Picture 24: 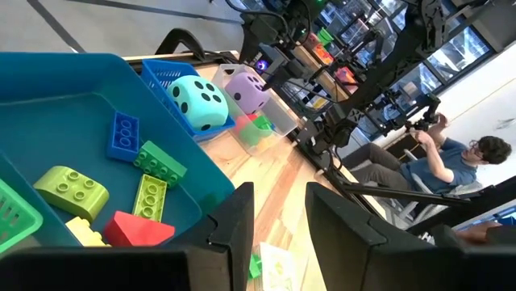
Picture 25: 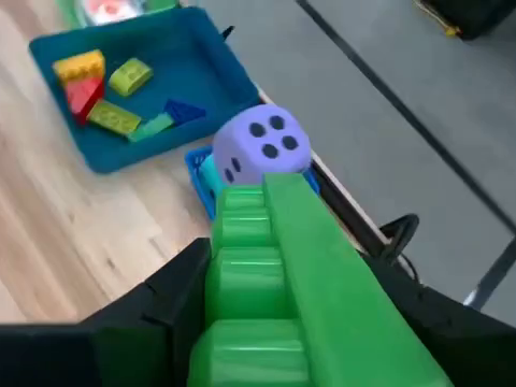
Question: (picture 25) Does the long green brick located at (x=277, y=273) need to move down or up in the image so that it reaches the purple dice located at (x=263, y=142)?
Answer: up

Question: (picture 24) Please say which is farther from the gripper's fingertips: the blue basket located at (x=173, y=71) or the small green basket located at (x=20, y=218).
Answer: the blue basket

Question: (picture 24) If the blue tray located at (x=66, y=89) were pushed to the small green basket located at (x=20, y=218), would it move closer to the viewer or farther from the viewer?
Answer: closer

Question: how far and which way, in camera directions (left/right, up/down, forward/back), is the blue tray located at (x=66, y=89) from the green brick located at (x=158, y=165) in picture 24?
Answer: 11.3 centimetres left, then 9.6 centimetres up, then 0.8 centimetres back

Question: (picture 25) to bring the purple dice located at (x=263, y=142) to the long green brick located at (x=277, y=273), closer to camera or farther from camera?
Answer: closer

